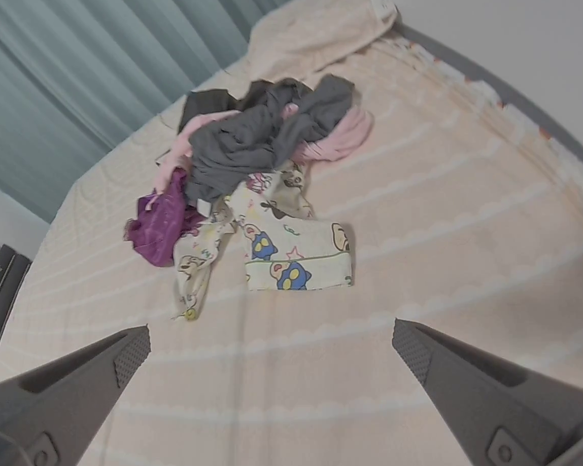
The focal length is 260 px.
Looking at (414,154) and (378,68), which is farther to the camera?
(378,68)

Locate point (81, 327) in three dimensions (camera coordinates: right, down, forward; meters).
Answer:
(-0.480, 0.238, 0.492)

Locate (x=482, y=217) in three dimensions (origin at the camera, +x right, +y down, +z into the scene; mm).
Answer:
(208, -11, 255)

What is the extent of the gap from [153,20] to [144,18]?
0.187 feet

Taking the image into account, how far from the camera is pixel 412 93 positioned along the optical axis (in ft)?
1.292

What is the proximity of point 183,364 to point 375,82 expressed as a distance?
0.584 m

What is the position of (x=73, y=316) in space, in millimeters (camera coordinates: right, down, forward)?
(-553, 236, 537)

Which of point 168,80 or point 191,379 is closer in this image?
point 191,379

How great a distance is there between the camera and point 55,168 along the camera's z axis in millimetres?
1628

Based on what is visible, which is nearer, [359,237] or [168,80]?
[359,237]

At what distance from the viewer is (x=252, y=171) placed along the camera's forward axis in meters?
0.376

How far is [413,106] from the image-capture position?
37.8 cm

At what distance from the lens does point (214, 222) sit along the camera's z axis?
0.408 m

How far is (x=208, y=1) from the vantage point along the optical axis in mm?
989

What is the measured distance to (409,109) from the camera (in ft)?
1.252

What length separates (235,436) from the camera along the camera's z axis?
0.251 metres

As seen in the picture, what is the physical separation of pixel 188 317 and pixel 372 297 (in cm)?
25.2

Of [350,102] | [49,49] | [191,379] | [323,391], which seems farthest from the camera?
[49,49]

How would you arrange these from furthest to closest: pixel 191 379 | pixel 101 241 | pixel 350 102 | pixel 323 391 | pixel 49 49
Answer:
pixel 49 49 > pixel 101 241 > pixel 350 102 > pixel 191 379 > pixel 323 391

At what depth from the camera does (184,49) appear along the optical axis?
3.844 feet

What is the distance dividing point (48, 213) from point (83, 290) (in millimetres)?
2421

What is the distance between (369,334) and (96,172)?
5.180ft

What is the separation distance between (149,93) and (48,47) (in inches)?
29.48
